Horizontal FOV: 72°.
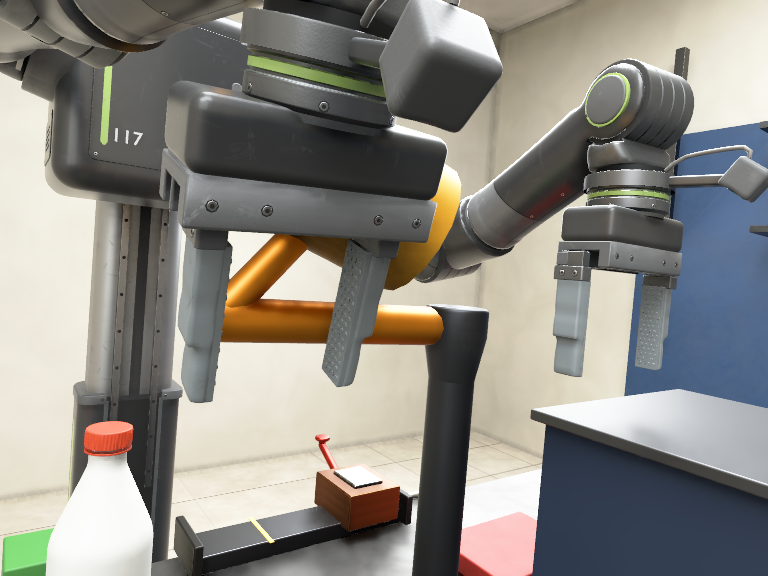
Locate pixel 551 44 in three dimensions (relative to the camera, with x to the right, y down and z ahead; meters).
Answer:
(1.137, -1.652, 3.577)

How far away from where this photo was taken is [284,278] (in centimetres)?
307.6

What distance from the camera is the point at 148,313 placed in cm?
88.7

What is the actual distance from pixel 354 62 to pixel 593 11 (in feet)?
12.467

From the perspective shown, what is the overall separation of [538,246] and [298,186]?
3.561 metres

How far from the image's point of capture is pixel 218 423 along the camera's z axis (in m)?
2.909

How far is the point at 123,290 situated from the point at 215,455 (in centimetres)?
231.2

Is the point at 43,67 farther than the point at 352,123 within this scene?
Yes

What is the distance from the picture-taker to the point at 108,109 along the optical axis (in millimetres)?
649

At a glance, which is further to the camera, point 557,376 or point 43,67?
point 557,376

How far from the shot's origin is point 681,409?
528mm

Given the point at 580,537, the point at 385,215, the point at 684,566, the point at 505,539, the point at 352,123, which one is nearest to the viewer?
the point at 352,123

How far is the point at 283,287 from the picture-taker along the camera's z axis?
3.076 m

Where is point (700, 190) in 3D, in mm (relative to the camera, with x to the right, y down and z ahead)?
(1622, -500, 2702)

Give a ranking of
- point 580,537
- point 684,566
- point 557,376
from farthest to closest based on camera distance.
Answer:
point 557,376, point 580,537, point 684,566

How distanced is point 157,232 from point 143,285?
0.301 feet

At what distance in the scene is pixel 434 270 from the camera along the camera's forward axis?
63.7cm

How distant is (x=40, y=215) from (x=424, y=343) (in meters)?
2.580

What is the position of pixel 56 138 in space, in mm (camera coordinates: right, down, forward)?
(-394, -180, 634)

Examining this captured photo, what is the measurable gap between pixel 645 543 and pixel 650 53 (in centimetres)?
330.8

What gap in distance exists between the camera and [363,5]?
191 mm

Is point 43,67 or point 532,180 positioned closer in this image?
point 532,180

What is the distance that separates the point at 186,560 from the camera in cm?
50.7
